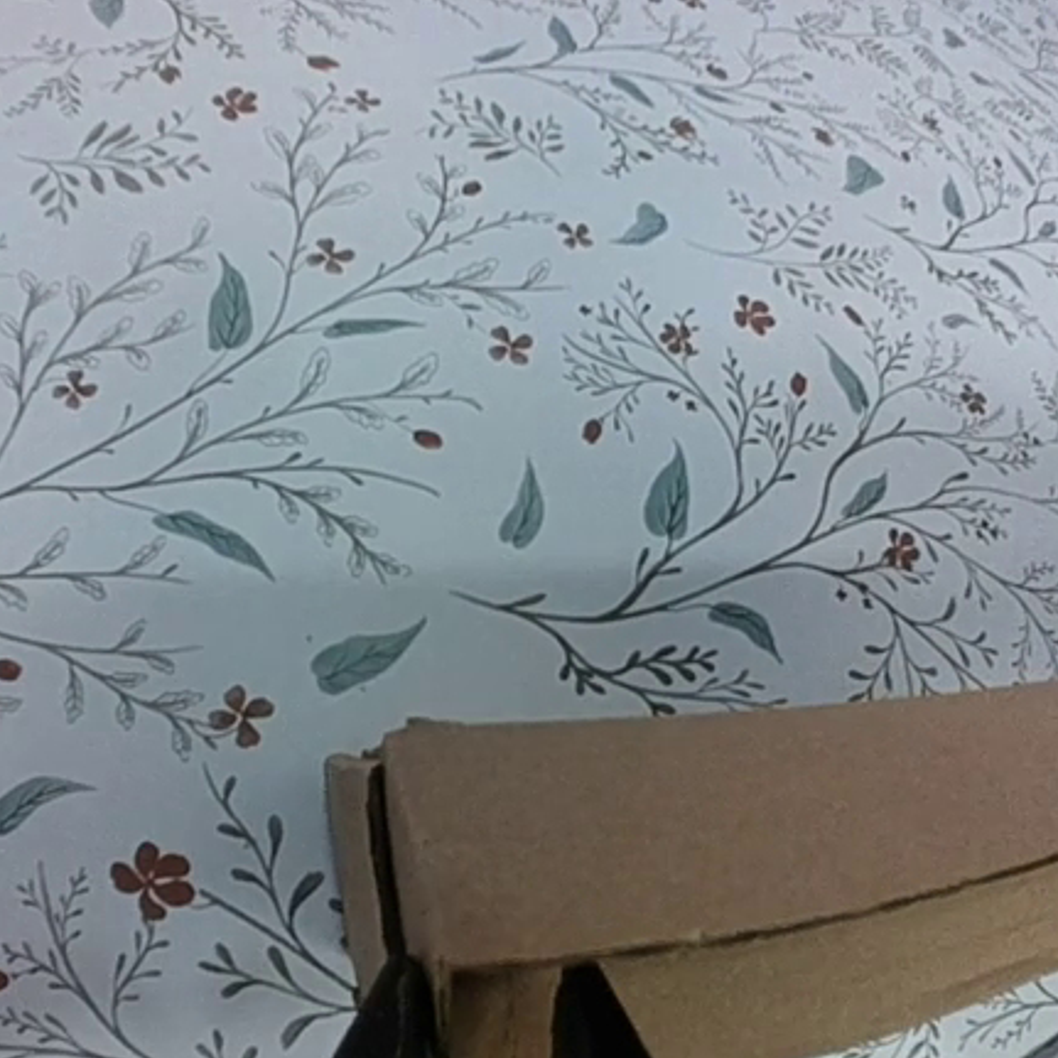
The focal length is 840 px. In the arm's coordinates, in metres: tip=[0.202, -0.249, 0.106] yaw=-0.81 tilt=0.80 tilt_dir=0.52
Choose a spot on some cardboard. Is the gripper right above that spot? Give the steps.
Cardboard: pixel (789, 882)
Where the gripper would land: (386, 917)
Error right in the image ≈ 0.031 m
Error up in the image ≈ 0.013 m
Image right, in the arm's axes = (cos(yaw), sin(yaw)) = (cos(-0.81), sin(-0.81)) = (0.689, -0.724)
Image up, in the arm's axes = (-sin(yaw), cos(yaw)) = (0.724, 0.689)
Move = error right * image right + error up * image up = 0.031 * (0.689, -0.724) + 0.013 * (0.724, 0.689) = (0.031, -0.013) m
New position = tip + move = (0.202, -0.249) + (0.031, -0.013) = (0.233, -0.262) m
Distance to move = sqrt(0.031^2 + (-0.013)^2) = 0.034 m
Lined up (within 0.02 m)? 0.034 >= 0.02, so no
